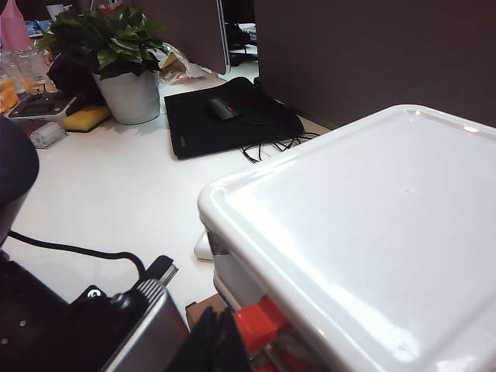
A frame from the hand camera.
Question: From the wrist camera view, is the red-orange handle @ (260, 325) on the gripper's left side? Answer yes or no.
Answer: no

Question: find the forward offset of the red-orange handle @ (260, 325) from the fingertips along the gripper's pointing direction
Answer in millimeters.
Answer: The red-orange handle @ (260, 325): 26mm.

